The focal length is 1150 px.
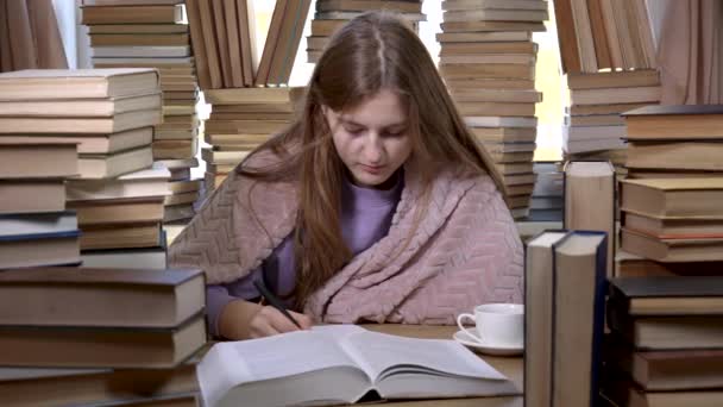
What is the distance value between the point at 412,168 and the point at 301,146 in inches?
9.2

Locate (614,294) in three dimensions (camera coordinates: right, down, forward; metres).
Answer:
(0.27, 0.10, 1.23)

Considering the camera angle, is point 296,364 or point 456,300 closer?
point 296,364

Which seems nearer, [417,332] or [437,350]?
[437,350]

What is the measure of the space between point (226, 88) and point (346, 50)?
141 centimetres

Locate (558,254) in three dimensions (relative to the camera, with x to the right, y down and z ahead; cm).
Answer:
(19, 5, 110)

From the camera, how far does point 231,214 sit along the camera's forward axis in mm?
2318

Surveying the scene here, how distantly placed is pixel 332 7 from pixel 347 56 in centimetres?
135

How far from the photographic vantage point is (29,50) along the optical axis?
3.25 metres

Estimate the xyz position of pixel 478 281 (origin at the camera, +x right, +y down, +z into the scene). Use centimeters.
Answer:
(23, 15, 224)

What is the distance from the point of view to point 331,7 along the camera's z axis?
3.61m

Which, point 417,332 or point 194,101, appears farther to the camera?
point 194,101

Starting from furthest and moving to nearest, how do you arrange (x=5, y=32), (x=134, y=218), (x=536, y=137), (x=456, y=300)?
(x=536, y=137)
(x=5, y=32)
(x=456, y=300)
(x=134, y=218)

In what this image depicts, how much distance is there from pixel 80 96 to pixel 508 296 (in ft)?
2.90

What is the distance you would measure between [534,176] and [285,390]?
2.60 metres

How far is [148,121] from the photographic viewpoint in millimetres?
2016

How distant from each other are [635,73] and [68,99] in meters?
2.18

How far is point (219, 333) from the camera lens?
2.00 metres

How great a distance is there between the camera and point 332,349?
1.42 meters

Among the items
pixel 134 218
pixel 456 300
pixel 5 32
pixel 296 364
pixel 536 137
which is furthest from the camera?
pixel 536 137

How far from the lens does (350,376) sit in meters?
1.33

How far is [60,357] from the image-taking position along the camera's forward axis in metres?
1.06

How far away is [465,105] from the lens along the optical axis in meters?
3.67
